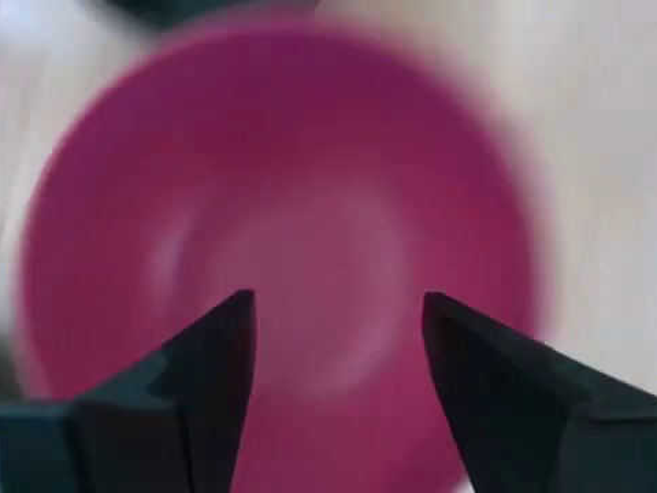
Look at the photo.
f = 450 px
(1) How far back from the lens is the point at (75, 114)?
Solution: 0.272 metres.
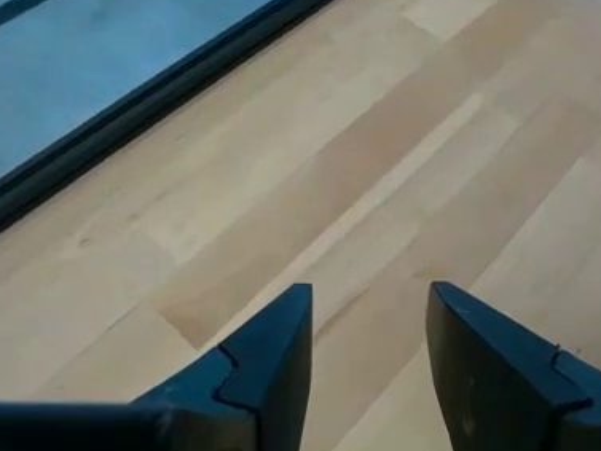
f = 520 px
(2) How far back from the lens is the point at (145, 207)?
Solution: 0.348 metres.
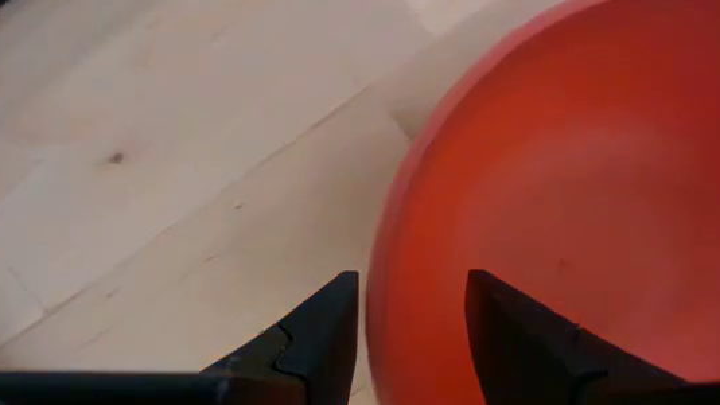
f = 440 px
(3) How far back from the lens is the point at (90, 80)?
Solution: 0.161 metres.
